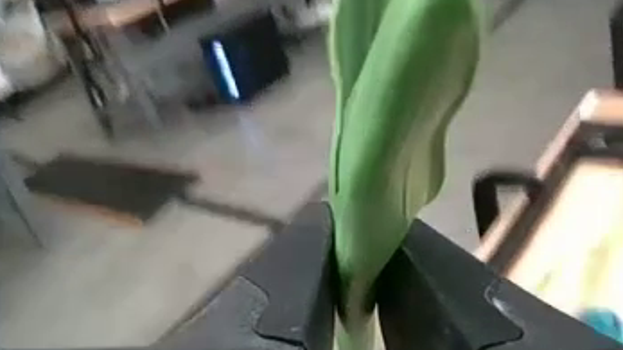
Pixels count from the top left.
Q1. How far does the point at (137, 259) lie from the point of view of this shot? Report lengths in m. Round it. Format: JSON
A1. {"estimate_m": 2.6}

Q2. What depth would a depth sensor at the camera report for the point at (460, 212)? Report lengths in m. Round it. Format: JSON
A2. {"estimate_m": 2.2}

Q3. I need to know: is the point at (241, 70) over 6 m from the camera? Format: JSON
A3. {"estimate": false}

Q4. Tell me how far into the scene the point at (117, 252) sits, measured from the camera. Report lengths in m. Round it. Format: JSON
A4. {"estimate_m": 2.7}

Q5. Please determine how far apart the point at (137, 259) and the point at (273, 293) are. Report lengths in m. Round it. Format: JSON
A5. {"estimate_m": 2.7}

